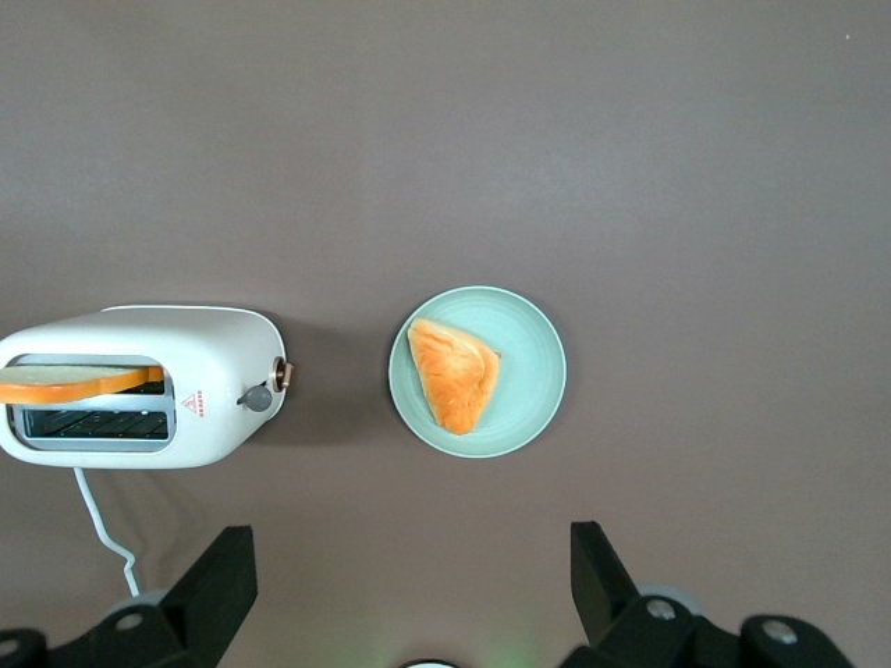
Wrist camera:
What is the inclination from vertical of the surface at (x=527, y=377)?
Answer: ~86 deg
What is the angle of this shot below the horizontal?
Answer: ~81 deg
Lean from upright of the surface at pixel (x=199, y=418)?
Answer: ~88 deg
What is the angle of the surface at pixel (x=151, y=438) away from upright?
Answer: ~56 deg
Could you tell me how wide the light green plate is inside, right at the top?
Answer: ~17.7 centimeters
